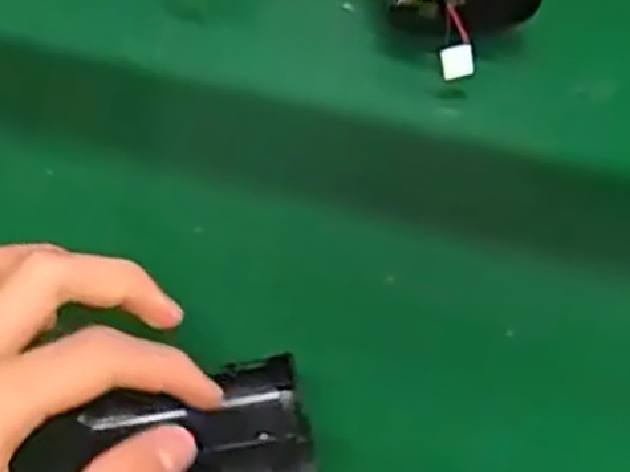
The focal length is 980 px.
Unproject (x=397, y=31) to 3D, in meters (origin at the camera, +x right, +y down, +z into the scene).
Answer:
(0.036, -0.092, 0.452)

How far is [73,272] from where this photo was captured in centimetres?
30.3

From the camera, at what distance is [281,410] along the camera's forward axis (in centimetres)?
34.0

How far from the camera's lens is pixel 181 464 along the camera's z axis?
0.940 ft

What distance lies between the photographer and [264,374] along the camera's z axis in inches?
13.18

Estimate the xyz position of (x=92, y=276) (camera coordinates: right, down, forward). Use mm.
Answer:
(-72, 13, 309)

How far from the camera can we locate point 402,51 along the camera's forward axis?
45.3 centimetres

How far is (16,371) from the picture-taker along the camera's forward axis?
271mm

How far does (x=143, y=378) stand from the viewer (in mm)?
293

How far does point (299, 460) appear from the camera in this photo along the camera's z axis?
0.324 metres

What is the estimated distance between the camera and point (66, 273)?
0.302 m
